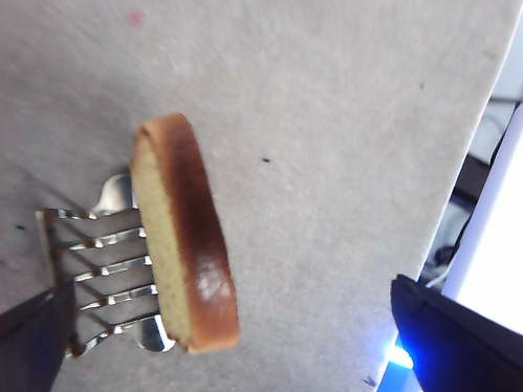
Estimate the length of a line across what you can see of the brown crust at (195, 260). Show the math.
Real size: about 9.5 cm
Endpoints: (163, 117), (215, 348)
Size in the image = sqrt((215 - 163)^2 + (348 - 117)^2) = 237 px
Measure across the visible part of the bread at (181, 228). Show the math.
Real size: about 9.4 cm
Endpoints: (158, 118), (207, 349)
Size in the image = sqrt((207 - 158)^2 + (349 - 118)^2) = 236 px
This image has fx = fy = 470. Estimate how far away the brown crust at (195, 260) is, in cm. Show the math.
Distance = focal length * real size / size in the image = 470 * 9.5 / 237 = 18.8 cm
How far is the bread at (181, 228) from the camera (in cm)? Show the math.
Distance = focal length * real size / size in the image = 470 * 9.4 / 236 = 18.7 cm
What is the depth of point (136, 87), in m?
0.321
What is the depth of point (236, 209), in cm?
31.9
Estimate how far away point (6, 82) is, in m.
0.314
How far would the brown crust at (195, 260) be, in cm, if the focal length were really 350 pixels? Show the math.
Distance = focal length * real size / size in the image = 350 * 9.5 / 237 = 14.0 cm
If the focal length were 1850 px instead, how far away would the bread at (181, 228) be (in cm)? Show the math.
Distance = focal length * real size / size in the image = 1850 * 9.4 / 236 = 73.7 cm
